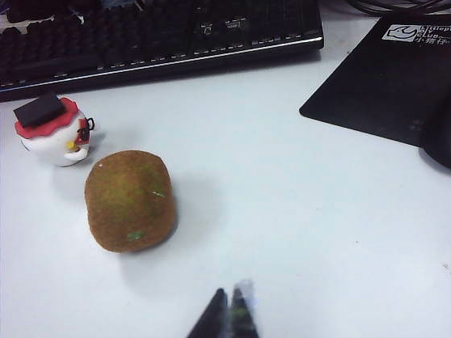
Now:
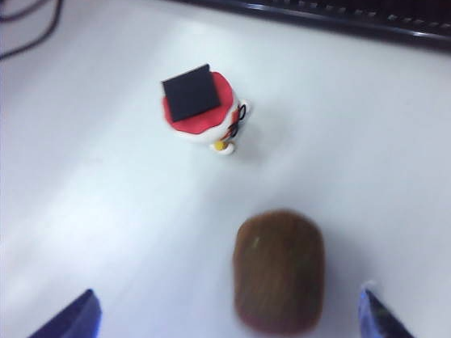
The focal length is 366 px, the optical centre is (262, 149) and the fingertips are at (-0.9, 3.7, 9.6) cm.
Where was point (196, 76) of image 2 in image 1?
[44, 98]
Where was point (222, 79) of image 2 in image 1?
[68, 100]
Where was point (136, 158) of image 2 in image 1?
out of view
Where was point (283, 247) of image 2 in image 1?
[125, 161]
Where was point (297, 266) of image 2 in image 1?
[139, 168]
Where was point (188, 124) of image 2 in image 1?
[38, 130]
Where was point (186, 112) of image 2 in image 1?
[34, 117]
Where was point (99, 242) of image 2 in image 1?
out of view
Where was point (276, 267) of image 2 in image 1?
[120, 171]
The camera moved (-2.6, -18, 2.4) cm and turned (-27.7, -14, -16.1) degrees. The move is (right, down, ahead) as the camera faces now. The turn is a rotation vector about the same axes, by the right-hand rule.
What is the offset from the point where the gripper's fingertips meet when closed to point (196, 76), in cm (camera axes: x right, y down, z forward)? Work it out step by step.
In image 1: (44, 98)
Lens distortion: small
Without the rotation = (44, 98) rotated by (27.7, 14, 16.1) degrees = (167, -152)
Parallax in y = -152 - 76 = -228 px
Pixels from centre = -152 - 149 = -301 px
Depth = (focal length * move down - pixels from centre * move ahead) / parallax = (366 * (-18) - (-301) * 2.4) / (-228) = (-6588 - (-722.4)) / (-228) = -5865.6 / (-228) = 25.7 cm
Right of the camera = (x - centre x) * depth / focal length = (196 - 262) * 25.7 / 366 = -4.6 cm
Down from the camera = (y - centre y) * depth / focal length = (76 - 149) * 25.7 / 366 = -5.1 cm
Offset = (right, down, depth) - fingertips = (-4.6, -5.1, 25.7) - (-0.9, 3.7, 9.6) = (-3.7, -8.8, 16.1) cm
Would closing now pinch that exact spot? no
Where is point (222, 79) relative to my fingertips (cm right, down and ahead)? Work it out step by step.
In image 1: (68, 100)
Lens distortion: small
Without the rotation = (68, 100) rotated by (27.7, 14, 16.1) degrees = (191, -144)
Parallax in y = -144 - 79 = -223 px
Pixels from centre = -144 - 149 = -293 px
Depth = (focal length * move down - pixels from centre * move ahead) / parallax = (366 * (-18) - (-293) * 2.4) / (-223) = (-6588 - (-703.2)) / (-223) = -5884.8 / (-223) = 26.4 cm
Right of the camera = (x - centre x) * depth / focal length = (222 - 262) * 26.4 / 366 = -2.9 cm
Down from the camera = (y - centre y) * depth / focal length = (79 - 149) * 26.4 / 366 = -5.0 cm
Offset = (right, down, depth) - fingertips = (-2.9, -5.0, 26.4) - (-0.9, 3.7, 9.6) = (-2.0, -8.7, 16.8) cm
Would closing now pinch that exact spot? no
